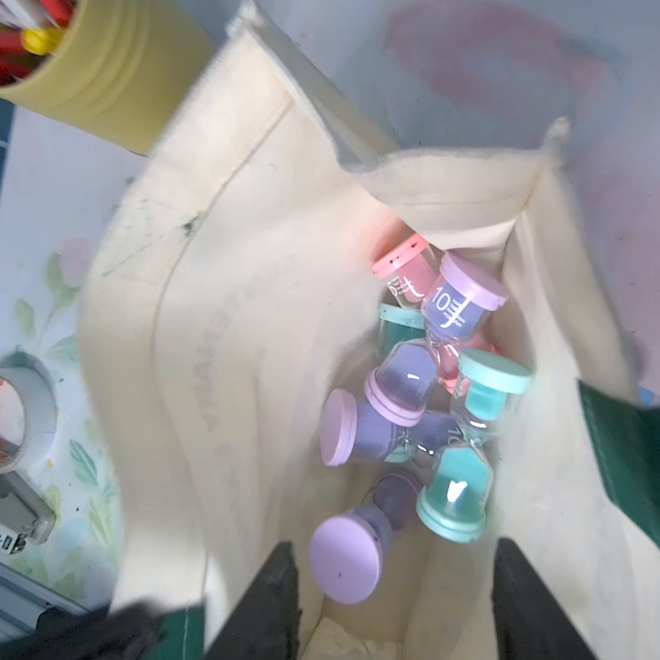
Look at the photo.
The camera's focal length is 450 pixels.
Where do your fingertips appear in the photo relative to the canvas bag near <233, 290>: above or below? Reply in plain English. In the photo, the fingertips are below the canvas bag near <233, 290>.
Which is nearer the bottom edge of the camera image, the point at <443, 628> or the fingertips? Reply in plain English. The point at <443, 628> is closer to the bottom edge than the fingertips.
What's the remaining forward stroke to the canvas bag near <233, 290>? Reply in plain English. The approach depth from the fingertips to the canvas bag near <233, 290> is about 10.9 cm.
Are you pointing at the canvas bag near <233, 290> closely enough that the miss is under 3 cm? No
